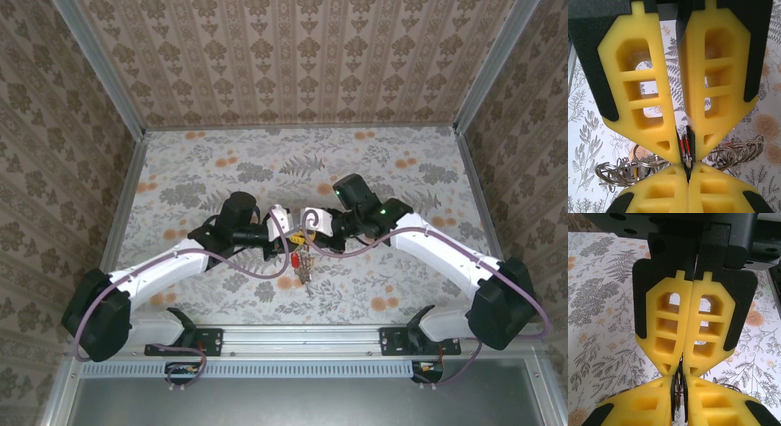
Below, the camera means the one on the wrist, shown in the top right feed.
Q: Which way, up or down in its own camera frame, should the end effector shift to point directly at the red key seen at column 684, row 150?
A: up
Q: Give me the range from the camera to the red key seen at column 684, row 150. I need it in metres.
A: 0.081
